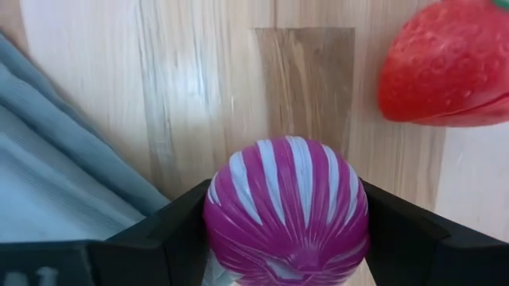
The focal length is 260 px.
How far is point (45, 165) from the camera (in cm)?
9.3
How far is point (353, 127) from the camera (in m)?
0.11
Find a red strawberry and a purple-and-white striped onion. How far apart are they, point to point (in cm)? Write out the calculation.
Red strawberry: pixel (445, 67), depth: about 7.5 cm
Purple-and-white striped onion: pixel (287, 210), depth: about 7.2 cm
Difference in the image plane: about 6.3 cm
Depth difference = 7.5 - 7.2 = 0.3 cm
Total distance = sqrt(difference in the image plane^2 + depth difference^2) = sqrt(6.3^2 + 0.3^2) = 6.3 cm
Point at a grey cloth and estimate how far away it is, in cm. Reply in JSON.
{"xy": [55, 183], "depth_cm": 9.4}
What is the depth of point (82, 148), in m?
0.10
